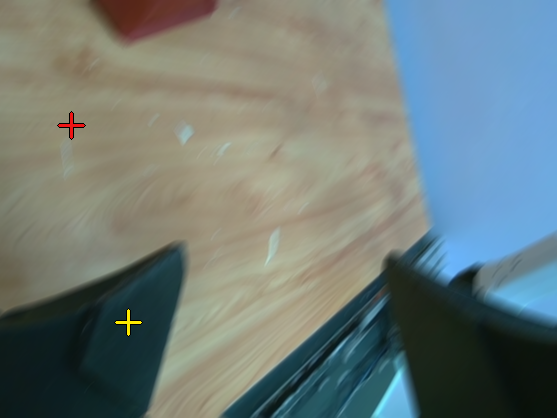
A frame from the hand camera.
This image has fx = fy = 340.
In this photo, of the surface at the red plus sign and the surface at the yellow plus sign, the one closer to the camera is the surface at the yellow plus sign.
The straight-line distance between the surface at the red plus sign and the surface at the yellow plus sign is 16.7 cm.
